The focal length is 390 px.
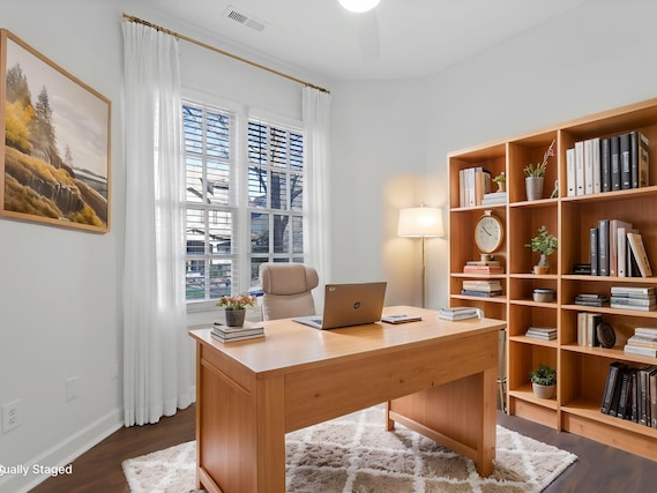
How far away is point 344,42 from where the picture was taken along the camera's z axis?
325 cm

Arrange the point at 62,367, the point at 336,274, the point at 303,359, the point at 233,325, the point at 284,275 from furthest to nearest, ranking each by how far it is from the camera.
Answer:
the point at 336,274 > the point at 284,275 > the point at 62,367 > the point at 233,325 > the point at 303,359

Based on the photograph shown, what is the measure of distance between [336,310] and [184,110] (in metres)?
2.15

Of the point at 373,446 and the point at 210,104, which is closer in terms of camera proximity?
the point at 373,446

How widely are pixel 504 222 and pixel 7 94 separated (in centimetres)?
322

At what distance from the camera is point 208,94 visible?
3142 mm

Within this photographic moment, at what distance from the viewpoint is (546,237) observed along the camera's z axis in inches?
107

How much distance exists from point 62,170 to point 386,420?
2.42 meters

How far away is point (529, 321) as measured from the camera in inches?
117

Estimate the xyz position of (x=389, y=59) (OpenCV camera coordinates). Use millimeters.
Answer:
(560, -1707, 3570)

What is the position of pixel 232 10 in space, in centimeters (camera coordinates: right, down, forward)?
(-69, -170, 284)

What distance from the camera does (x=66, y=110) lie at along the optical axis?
2228 mm

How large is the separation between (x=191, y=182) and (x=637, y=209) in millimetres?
3121

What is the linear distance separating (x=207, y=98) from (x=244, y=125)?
36cm

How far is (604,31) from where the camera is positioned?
2.63 m

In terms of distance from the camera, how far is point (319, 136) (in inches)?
147

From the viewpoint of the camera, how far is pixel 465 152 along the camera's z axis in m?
3.11

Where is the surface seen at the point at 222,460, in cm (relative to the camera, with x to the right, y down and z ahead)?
(-45, 91, 168)

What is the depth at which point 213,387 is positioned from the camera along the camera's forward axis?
68.3 inches

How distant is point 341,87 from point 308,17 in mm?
1070

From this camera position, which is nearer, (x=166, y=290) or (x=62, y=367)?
(x=62, y=367)

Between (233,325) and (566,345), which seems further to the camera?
(566,345)

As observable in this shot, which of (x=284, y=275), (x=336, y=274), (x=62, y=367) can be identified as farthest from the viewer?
(x=336, y=274)
